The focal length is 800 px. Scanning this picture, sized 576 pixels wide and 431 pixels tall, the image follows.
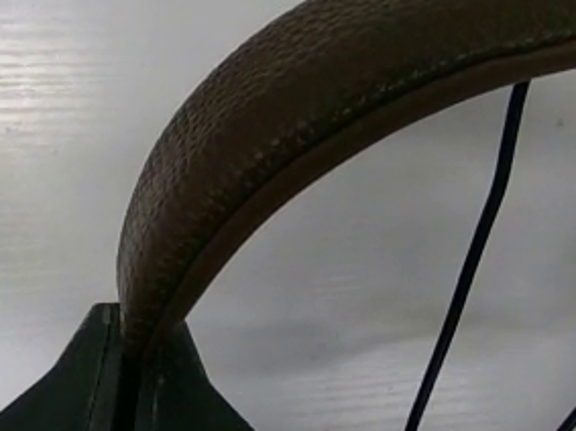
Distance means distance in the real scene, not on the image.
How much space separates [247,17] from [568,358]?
0.165 m

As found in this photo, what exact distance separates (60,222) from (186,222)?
0.160 m

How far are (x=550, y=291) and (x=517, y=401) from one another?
41 millimetres

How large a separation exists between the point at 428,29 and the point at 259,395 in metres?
0.196

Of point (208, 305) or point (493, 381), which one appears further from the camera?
point (493, 381)

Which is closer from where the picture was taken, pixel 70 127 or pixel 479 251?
pixel 70 127

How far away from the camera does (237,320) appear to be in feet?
0.882

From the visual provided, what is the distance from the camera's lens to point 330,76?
0.100 metres

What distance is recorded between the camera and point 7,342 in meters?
0.252

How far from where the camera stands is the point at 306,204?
0.270m

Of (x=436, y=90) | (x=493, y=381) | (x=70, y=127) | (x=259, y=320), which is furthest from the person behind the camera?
(x=493, y=381)

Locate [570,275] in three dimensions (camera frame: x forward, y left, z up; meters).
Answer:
(0.294, -0.097, -0.021)

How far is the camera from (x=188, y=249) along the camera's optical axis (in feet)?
0.346

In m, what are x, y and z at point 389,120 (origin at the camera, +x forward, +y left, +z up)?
(0.099, -0.012, 0.011)

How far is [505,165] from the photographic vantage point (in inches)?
11.11

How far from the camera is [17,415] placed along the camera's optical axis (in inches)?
3.50

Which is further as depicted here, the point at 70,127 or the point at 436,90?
the point at 70,127

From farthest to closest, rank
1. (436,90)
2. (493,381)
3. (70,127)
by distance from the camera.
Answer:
(493,381), (70,127), (436,90)

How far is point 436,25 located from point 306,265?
0.584ft

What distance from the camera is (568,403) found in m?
0.300

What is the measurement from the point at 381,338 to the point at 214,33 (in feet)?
0.385

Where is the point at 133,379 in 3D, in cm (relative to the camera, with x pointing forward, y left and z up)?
(10.5, 2.1, -2.2)

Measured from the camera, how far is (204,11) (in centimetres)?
25.6
